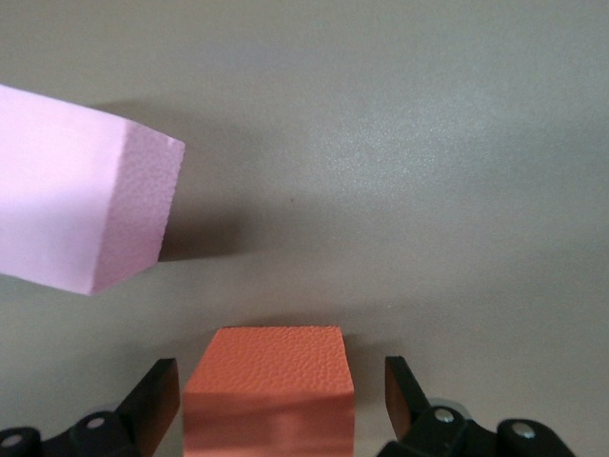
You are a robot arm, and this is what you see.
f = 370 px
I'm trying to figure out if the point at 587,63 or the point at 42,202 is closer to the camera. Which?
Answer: the point at 42,202
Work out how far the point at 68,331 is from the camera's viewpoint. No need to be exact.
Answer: 0.18 m
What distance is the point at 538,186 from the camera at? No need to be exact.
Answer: 0.18 m
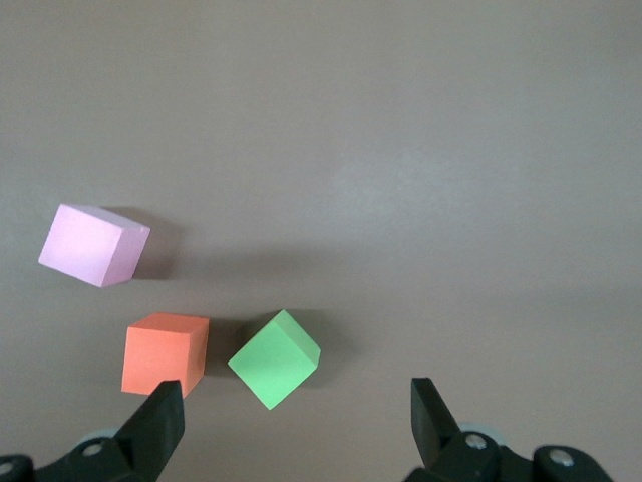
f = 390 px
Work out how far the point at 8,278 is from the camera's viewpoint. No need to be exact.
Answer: 0.42 m
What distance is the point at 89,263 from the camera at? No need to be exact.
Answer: 0.35 m
